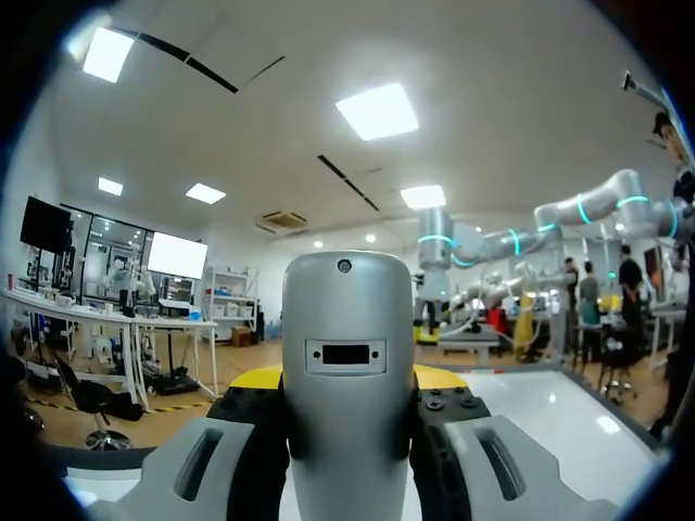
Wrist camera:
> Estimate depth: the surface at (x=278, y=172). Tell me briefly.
2.78 m from the camera.
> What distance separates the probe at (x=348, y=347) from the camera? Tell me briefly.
The depth is 0.07 m.
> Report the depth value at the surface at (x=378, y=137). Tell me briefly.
Roughly 2.02 m from the viewpoint.
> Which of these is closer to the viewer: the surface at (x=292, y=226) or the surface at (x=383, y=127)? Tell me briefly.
The surface at (x=383, y=127) is closest.
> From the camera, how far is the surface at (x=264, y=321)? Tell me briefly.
4.99 m, roughly.
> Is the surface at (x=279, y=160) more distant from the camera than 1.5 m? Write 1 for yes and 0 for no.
1
